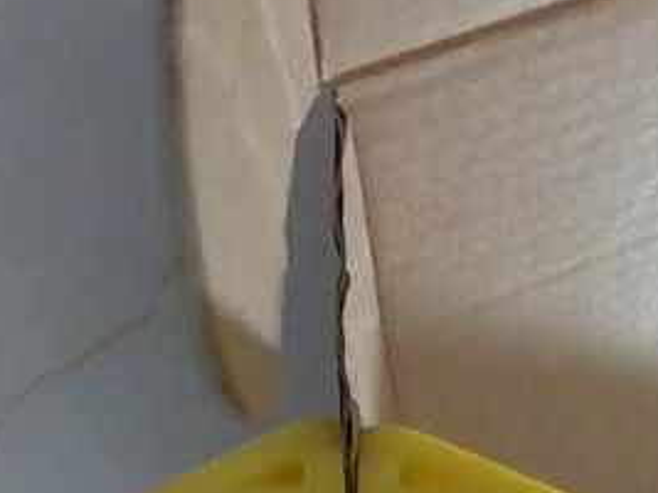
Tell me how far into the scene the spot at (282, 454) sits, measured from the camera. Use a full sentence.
The spot at (282, 454) has a depth from the camera of 8.6 cm.

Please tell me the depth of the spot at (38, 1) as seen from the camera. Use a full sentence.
Looking through the camera, the spot at (38, 1) is about 18.0 cm away.

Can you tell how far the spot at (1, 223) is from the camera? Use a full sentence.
Measured from the camera, the spot at (1, 223) is 18.5 cm away.

